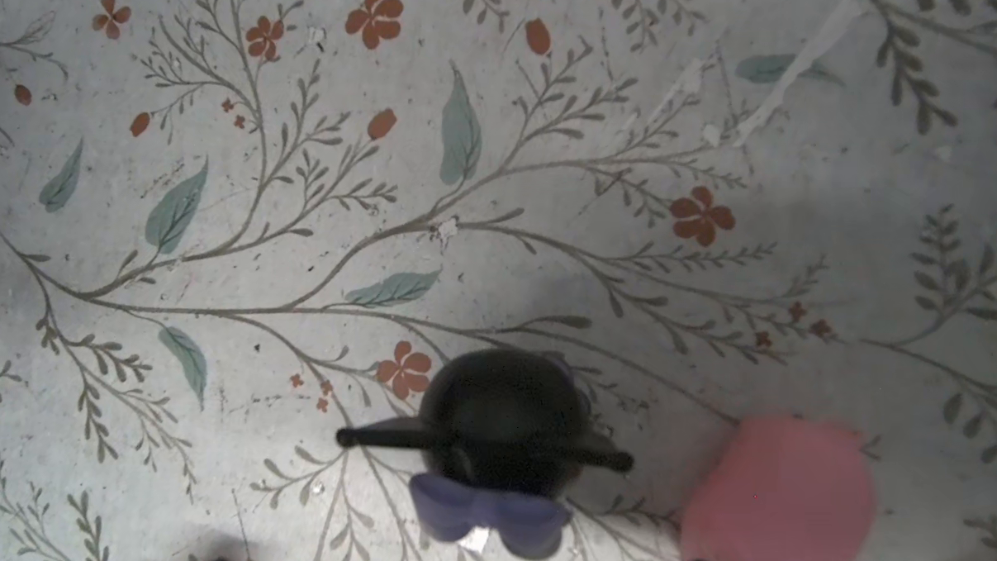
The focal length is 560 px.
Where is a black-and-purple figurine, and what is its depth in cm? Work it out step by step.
Position in the image: (506, 439)
Edges: (430, 385), (566, 521)
Size in pixels = √((566 − 430)² + (521 − 385)²) = 192 px
Physical size ≈ 3.6 cm
Depth = focal length × physical size ÷ size in pixels = 560 × 3.6 ÷ 192 = 10.5 cm
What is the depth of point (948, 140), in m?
0.130
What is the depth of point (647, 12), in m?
0.145
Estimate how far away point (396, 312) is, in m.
0.160
